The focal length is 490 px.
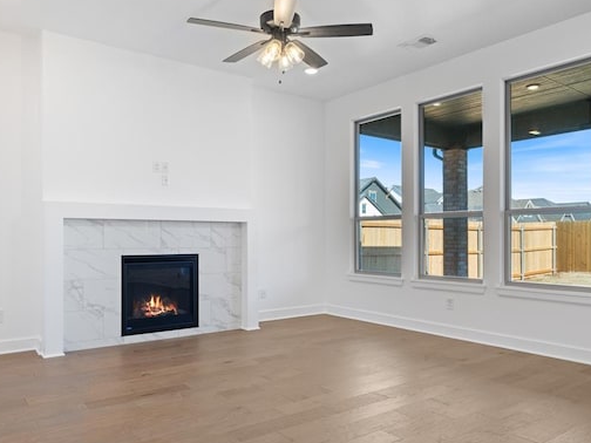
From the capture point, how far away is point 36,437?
8.51ft

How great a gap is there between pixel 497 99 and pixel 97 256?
13.9 feet

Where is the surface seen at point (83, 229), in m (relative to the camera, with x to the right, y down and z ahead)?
(-2.05, 0.07, 4.71)

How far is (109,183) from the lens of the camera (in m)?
4.84

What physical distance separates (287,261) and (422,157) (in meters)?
2.16

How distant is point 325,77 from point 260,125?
1029 millimetres

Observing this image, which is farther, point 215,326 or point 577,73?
point 215,326

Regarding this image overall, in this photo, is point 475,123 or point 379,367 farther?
point 475,123

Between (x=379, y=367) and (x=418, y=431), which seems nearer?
(x=418, y=431)

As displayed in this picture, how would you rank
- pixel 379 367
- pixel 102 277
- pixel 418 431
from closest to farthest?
pixel 418 431, pixel 379 367, pixel 102 277

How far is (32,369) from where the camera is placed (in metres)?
3.92

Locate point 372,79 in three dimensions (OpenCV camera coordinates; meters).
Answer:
(0.92, -1.71, 5.97)

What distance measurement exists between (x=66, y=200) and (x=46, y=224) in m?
0.29

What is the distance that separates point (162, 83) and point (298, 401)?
3.62 metres

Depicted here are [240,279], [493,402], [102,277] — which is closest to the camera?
[493,402]

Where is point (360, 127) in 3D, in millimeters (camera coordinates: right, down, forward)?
(870, -1265, 6642)

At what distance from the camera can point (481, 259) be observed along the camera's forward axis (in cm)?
508

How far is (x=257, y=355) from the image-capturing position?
442 centimetres

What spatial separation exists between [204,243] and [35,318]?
6.05 feet

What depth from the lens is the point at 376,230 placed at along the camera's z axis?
6.36 meters

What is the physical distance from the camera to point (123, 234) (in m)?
4.95

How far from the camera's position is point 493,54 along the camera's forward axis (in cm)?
495

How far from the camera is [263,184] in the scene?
20.8 ft
